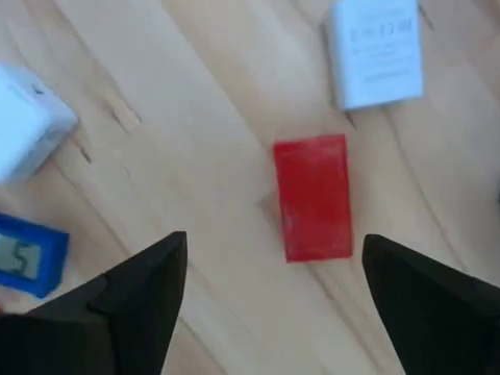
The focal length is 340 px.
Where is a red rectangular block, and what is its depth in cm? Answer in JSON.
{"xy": [314, 196], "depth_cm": 16.1}
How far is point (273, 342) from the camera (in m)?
0.197
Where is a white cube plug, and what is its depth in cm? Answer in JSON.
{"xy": [7, 123], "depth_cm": 15.4}
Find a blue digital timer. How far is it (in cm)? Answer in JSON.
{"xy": [0, 248], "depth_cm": 17.9}
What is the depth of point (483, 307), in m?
0.062
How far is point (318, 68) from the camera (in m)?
0.169
